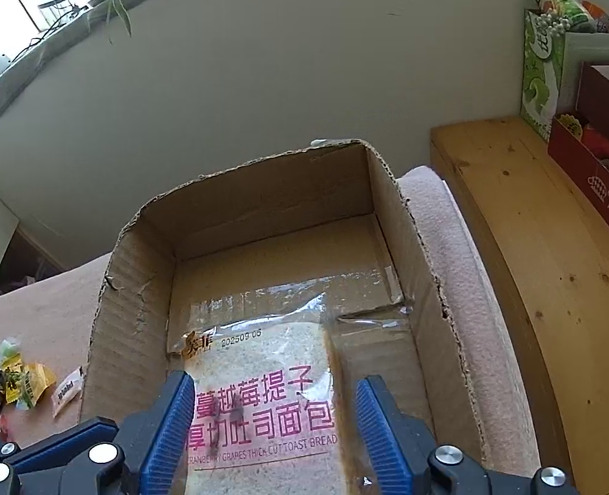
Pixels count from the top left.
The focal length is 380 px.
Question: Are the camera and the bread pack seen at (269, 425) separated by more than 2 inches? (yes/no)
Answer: yes

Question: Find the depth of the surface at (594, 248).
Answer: approx. 18.0 inches

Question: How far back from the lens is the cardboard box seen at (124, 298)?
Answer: approx. 8.4 inches

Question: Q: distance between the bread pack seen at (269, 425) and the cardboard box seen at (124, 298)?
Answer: approx. 5.0 inches

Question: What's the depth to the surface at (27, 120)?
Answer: approx. 21.8 inches

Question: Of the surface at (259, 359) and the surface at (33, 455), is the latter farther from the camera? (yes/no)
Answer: no

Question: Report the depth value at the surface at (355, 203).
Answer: approx. 10.0 inches

